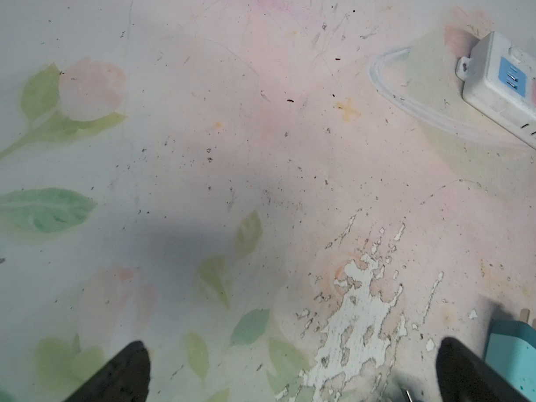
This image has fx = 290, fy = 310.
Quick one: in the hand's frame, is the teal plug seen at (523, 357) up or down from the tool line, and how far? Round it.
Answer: down by 11 centimeters
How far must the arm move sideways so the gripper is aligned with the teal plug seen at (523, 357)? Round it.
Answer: right by 16 centimeters
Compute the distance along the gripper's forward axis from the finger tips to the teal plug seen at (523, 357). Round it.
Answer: 6 centimeters
